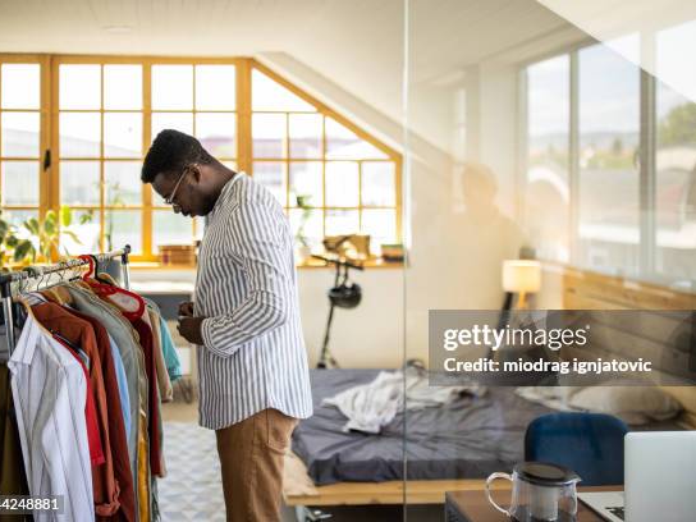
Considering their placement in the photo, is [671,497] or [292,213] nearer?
[671,497]

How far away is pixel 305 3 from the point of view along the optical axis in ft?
16.9

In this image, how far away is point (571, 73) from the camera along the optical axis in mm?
2491

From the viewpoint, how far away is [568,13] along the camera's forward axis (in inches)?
98.5

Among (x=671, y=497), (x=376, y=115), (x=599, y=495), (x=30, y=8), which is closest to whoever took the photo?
(x=671, y=497)

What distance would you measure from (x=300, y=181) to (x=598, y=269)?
4.70m

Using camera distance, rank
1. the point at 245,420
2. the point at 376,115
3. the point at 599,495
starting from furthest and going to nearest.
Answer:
the point at 376,115 → the point at 245,420 → the point at 599,495

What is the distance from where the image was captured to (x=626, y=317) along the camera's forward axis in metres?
2.47

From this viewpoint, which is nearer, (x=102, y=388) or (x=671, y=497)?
(x=671, y=497)

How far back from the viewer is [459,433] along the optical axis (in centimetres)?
261

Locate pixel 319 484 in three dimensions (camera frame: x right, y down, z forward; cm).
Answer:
(-11, 88, 347)

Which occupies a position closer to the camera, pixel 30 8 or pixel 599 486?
pixel 599 486

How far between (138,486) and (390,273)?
463cm

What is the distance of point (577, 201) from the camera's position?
98.2 inches

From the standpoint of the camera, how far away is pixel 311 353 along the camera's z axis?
666cm

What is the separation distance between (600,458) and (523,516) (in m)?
0.78

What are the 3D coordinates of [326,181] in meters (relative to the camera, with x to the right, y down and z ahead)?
(-0.17, -0.64, 7.03)

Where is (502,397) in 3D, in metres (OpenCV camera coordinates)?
(0.44, 0.39, 2.53)

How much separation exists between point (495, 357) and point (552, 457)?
1.05 ft

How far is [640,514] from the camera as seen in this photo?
5.36 ft

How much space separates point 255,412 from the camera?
235 centimetres

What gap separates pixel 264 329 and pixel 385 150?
497 centimetres

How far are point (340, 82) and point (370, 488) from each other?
146 inches
